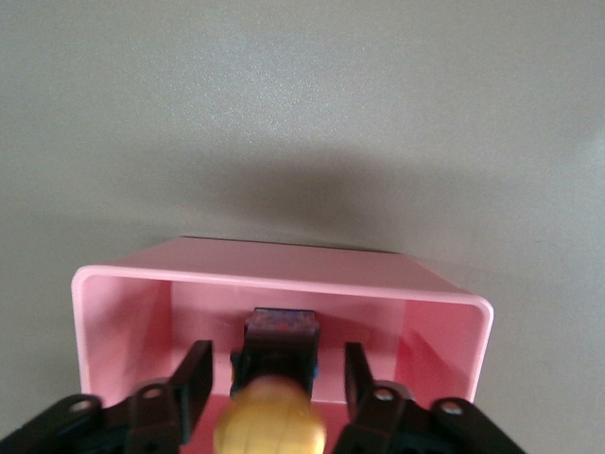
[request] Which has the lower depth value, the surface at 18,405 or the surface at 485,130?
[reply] That would be the surface at 485,130.
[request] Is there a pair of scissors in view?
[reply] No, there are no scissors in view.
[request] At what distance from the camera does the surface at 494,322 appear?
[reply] The camera is 7.9 inches from the surface at 494,322.
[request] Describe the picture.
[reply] Black gripper fingers and a rounded yellow object are in front of an open pink container on a plain grey surface, with a dark item partly visible between the fingers.
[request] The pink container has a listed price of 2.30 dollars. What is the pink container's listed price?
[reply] The pink container's listed price is 2.30 dollars.
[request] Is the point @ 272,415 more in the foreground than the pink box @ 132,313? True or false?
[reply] true
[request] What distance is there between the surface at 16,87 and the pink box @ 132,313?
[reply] Best guess: 4.9 inches.
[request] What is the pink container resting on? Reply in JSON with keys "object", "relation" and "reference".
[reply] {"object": "pink container", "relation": "on", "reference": "grey surface"}
